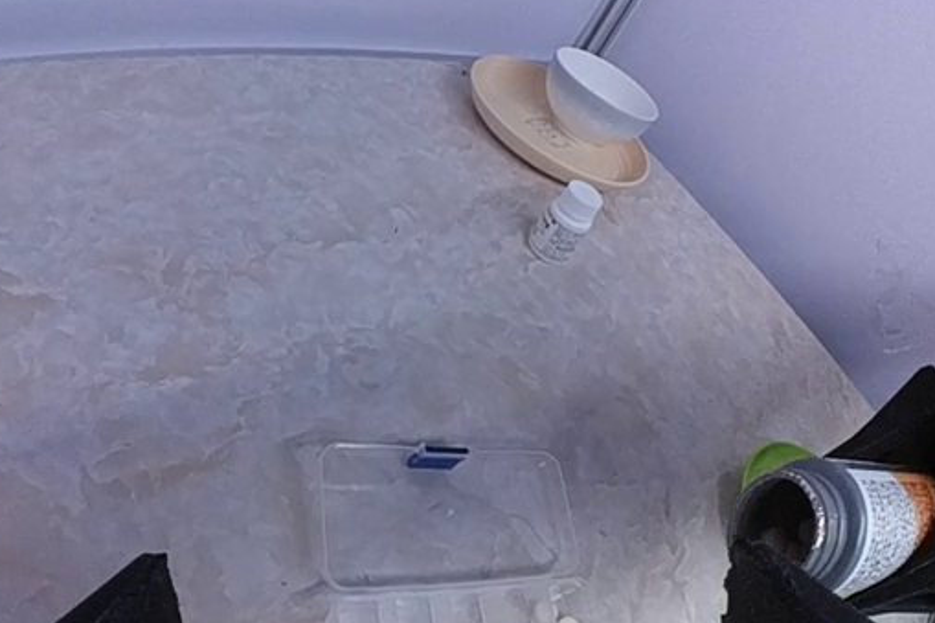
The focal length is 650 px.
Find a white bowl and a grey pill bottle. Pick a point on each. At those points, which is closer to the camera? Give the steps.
White bowl: at (599, 105), depth ≈ 57.5 cm
Grey pill bottle: at (849, 522), depth ≈ 17.0 cm
Comparison: 17.0 < 57.5
Closer to the camera: grey pill bottle
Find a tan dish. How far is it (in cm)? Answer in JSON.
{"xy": [506, 85], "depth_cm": 63.4}
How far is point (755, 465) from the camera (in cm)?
39.9
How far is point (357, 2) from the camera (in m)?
0.58
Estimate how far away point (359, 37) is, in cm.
61.7
